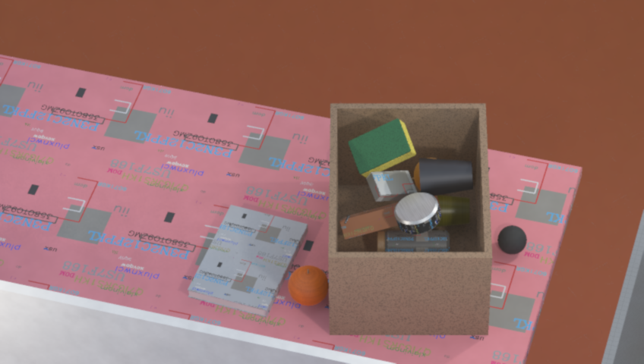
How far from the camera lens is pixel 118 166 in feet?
17.732

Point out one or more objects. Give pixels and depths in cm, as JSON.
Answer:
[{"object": "jar", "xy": [413, 242], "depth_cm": 517.5}, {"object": "ball", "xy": [512, 240], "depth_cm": 519.0}]

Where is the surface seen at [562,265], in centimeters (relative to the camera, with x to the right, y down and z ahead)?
(55.0, 19.0, 616.1)

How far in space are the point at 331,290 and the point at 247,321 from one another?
0.688ft

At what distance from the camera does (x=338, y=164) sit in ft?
17.438

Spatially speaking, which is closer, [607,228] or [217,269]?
[217,269]

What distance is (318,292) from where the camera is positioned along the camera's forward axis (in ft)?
16.737

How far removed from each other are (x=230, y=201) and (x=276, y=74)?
4.269ft

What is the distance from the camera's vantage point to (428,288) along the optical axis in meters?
4.995

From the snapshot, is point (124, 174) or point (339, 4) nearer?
point (124, 174)

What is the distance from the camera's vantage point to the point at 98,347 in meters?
4.635

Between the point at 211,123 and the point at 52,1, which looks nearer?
the point at 211,123

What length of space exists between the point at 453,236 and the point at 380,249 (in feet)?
0.554

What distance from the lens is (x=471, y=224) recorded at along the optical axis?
5.283 metres

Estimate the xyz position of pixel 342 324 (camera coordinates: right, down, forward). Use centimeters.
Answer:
(3.8, 27.0, 507.3)

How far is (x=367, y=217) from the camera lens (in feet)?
16.907

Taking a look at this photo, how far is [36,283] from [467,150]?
2.887 feet

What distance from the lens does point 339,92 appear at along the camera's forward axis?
655.4 centimetres
